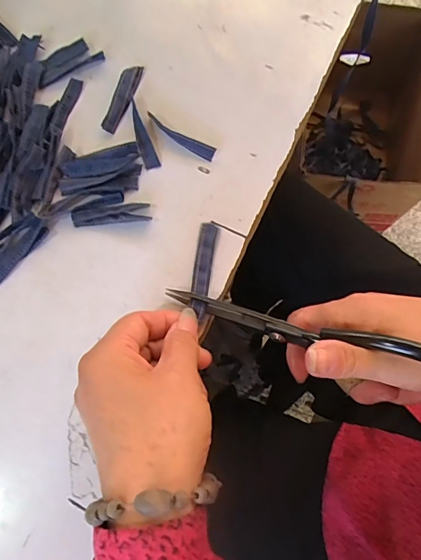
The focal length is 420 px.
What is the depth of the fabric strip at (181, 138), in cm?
31.1
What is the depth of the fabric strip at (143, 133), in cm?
31.2
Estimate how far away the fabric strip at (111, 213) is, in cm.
29.9
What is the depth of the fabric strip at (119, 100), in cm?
31.9
